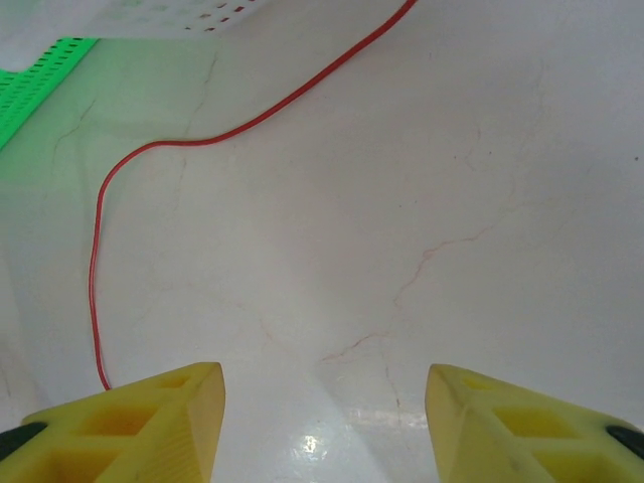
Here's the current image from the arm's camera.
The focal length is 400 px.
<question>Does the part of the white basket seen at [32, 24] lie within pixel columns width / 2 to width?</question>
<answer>no</answer>
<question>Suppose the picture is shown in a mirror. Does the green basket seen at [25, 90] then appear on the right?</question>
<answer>yes</answer>
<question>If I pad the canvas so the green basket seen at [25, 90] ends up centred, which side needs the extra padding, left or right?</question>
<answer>left</answer>
